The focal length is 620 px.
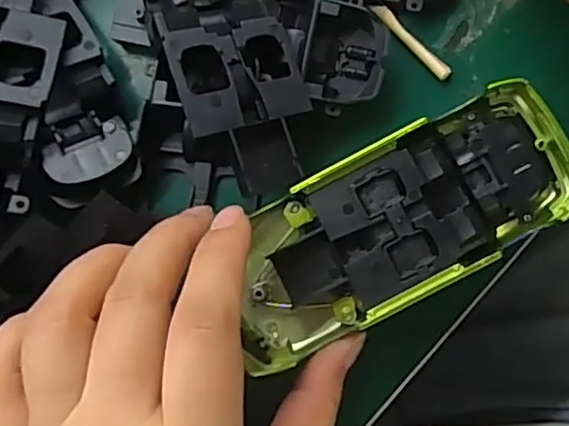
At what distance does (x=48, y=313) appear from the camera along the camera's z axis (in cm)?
18.4

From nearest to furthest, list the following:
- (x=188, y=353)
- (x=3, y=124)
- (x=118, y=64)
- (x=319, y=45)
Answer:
(x=188, y=353) → (x=3, y=124) → (x=319, y=45) → (x=118, y=64)

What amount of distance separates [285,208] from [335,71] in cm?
5.6

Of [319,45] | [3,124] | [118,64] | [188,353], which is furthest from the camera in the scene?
[118,64]

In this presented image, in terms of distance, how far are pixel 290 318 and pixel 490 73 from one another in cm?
12.3

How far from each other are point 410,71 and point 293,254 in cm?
8.6

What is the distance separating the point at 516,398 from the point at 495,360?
2.6cm

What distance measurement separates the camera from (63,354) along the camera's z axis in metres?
0.183

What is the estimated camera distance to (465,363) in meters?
0.402

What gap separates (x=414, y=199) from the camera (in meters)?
0.208

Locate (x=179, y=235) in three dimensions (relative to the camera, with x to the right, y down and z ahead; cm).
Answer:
(-3.2, 0.6, 20.2)

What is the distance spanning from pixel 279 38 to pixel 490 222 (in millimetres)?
101

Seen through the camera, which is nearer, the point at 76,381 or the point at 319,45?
the point at 76,381

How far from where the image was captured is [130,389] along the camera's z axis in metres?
0.179

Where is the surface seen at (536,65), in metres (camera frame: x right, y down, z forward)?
(0.102, -0.060, 0.237)

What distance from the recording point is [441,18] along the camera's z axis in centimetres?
24.0

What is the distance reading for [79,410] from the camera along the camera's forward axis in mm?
179

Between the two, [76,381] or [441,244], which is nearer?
[76,381]

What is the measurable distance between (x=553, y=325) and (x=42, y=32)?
346 millimetres

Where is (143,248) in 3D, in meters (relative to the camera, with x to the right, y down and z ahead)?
(-0.042, 0.010, 0.199)

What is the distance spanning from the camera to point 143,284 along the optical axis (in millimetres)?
188

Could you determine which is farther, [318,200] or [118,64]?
[118,64]

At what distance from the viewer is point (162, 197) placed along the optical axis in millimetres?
249
